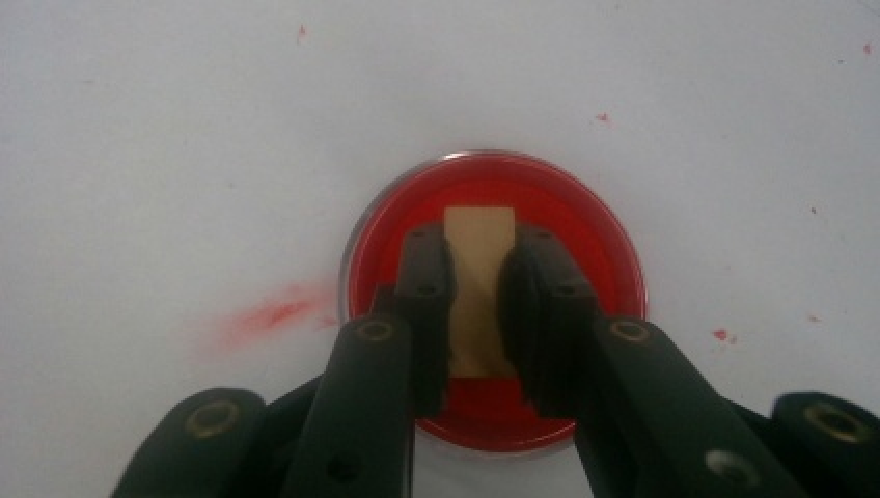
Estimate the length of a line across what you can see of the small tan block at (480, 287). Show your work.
Real size ≈ 3.5 cm
Edges: (480, 208), (480, 376)
Apparent size = 376 - 208 = 168 px
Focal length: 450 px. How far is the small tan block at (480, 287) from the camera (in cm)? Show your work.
Depth = focal length * real size / apparent size = 450 * 3.5 / 168 = 9.4 cm
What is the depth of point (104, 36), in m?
0.14
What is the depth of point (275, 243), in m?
0.13
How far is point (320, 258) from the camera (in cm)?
12.7
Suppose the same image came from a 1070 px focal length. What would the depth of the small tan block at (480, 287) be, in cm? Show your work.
Depth = focal length * real size / apparent size = 1070 * 3.5 / 168 = 22.3 cm
